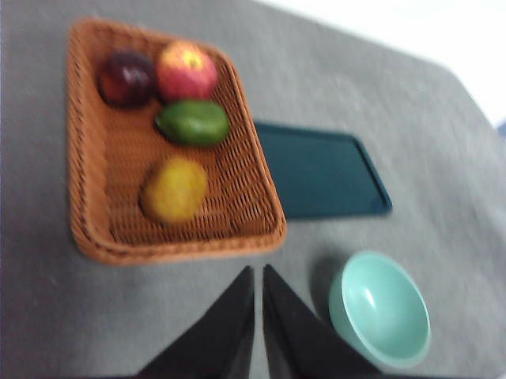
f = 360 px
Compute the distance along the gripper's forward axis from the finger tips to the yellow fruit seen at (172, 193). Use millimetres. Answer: approx. 209 mm
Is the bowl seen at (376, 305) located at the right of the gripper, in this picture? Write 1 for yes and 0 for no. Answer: 1
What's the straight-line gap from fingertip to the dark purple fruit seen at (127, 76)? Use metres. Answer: approx. 0.324 m
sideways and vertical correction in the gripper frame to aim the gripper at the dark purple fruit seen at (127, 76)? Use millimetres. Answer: 138 mm to the left / 50 mm up
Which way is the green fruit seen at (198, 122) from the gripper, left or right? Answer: left
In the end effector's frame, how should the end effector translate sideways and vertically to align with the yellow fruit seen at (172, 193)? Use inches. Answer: 3.2 in to the left / 2.0 in down
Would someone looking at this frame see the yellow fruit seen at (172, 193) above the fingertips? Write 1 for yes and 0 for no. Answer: 1
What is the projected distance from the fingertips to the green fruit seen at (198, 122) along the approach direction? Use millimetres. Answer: approx. 292 mm
